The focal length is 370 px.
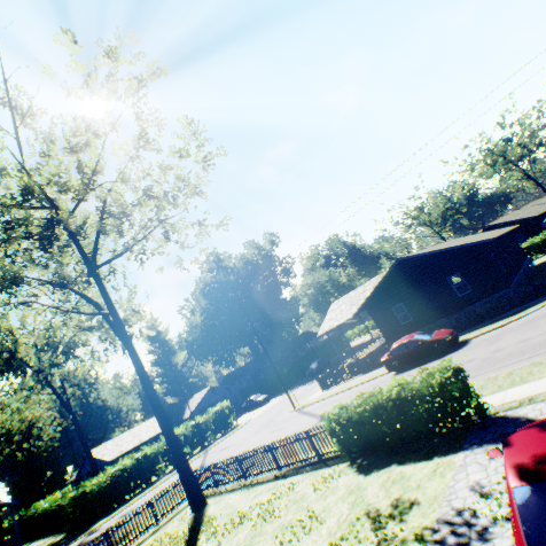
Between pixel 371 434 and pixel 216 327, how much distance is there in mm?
67697

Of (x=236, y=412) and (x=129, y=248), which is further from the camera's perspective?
(x=236, y=412)

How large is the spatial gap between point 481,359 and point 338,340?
51948mm

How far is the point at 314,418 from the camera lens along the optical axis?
25.0 meters

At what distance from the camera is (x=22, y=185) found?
16462 millimetres

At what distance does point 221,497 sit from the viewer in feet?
60.5

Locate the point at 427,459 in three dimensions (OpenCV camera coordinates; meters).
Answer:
(4.31, 5.23, 11.21)

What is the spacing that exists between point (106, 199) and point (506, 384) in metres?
18.4

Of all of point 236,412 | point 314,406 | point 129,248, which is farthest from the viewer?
point 236,412

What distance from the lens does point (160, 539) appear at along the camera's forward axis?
1704 cm

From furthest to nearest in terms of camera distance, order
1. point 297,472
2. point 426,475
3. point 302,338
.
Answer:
1. point 302,338
2. point 297,472
3. point 426,475

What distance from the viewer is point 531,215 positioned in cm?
5136

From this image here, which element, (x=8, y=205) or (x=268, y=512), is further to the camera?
(x=8, y=205)

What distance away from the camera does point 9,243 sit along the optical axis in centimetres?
1825

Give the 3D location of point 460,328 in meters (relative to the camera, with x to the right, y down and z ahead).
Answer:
(12.81, 3.71, 26.82)

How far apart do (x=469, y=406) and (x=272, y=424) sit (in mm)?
22469

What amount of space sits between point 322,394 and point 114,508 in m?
20.5

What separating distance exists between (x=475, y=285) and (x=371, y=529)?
920 inches

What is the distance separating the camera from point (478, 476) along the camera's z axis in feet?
29.8

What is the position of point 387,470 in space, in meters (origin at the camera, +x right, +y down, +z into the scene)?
(3.37, 5.91, 11.84)

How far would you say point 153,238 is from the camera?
22.4 metres

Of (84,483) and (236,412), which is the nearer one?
(84,483)

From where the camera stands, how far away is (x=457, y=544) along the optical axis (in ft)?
24.1
